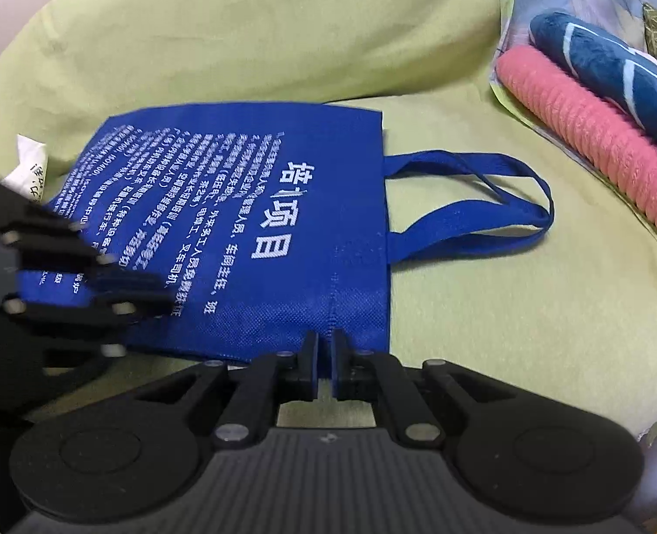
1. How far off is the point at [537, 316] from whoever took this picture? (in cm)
16.6 cm
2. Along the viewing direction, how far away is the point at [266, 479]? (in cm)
4.5 cm
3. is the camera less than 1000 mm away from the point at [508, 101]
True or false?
true
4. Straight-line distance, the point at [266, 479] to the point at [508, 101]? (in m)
0.598 m
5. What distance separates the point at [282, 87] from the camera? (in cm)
49.8 cm
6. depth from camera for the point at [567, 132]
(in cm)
30.4 cm
